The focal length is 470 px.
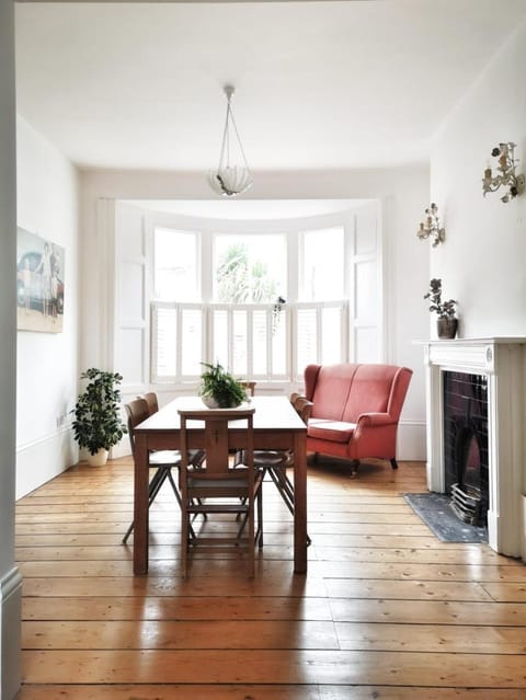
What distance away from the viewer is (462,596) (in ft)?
7.41

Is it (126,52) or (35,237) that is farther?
(35,237)

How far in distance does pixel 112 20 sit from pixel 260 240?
11.6 ft

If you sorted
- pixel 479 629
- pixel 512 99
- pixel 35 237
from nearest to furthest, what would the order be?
pixel 479 629, pixel 512 99, pixel 35 237

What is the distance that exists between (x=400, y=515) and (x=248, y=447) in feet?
5.28

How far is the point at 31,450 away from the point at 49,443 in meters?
0.33

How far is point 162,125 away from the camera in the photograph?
13.1 feet

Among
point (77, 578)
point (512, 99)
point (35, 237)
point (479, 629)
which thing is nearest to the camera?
point (479, 629)

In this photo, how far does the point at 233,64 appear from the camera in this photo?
10.2 feet

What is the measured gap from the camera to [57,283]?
436 cm

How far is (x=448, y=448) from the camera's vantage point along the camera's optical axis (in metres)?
3.81

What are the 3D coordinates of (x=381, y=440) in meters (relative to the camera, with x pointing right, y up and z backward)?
(1.16, -0.89, -4.55)

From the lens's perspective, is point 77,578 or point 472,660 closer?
point 472,660

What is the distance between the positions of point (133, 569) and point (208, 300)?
3.85 meters

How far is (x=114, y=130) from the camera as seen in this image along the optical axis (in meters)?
4.07

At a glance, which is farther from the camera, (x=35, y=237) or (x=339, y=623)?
(x=35, y=237)

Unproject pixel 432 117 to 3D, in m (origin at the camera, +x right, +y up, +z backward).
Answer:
(1.40, 1.92, -3.87)

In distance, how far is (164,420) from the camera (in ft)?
9.36

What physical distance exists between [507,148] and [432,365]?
70.8 inches

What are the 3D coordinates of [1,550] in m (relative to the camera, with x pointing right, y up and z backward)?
(-0.89, -0.69, -1.60)

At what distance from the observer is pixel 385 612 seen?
6.91 ft

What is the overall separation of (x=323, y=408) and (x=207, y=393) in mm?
2548

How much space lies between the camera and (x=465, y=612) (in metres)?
2.11
